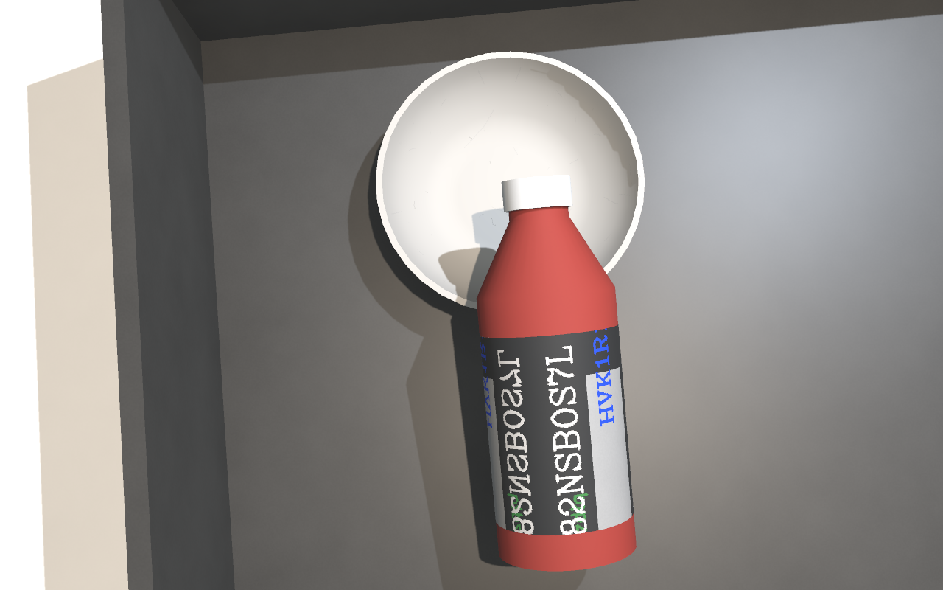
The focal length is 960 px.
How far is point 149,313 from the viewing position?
0.377 m

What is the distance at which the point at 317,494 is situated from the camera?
1.545 ft

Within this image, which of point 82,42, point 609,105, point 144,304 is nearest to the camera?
point 144,304

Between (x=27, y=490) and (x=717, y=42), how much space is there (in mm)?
418

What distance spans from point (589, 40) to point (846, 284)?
0.597 feet

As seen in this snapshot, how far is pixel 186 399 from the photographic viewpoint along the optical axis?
41.5 centimetres

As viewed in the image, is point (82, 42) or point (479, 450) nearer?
point (479, 450)

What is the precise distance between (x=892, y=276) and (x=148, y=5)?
0.379 m

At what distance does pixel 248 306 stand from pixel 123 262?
119mm

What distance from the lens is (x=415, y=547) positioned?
0.467m

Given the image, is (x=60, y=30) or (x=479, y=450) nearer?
(x=479, y=450)

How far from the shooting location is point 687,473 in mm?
472

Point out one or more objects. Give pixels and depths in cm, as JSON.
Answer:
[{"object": "bowl", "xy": [495, 143], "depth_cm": 49.1}]

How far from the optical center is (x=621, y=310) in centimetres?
48.3

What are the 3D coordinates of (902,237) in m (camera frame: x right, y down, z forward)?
(0.220, -0.029, 0.488)

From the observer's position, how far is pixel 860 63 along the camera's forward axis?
1.644ft

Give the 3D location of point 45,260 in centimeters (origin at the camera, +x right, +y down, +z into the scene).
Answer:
(-21.8, -1.8, 49.0)

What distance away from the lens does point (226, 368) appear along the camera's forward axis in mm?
479
